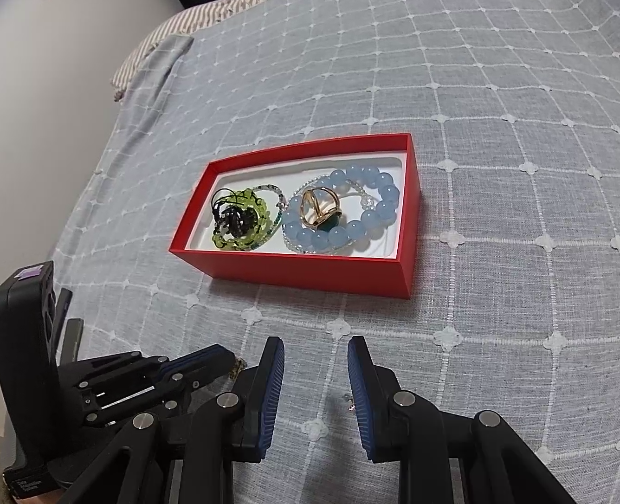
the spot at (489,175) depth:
8 in
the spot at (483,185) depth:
7 in
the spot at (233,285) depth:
10 in
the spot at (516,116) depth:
8 in
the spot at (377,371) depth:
4 in
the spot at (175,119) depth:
23 in
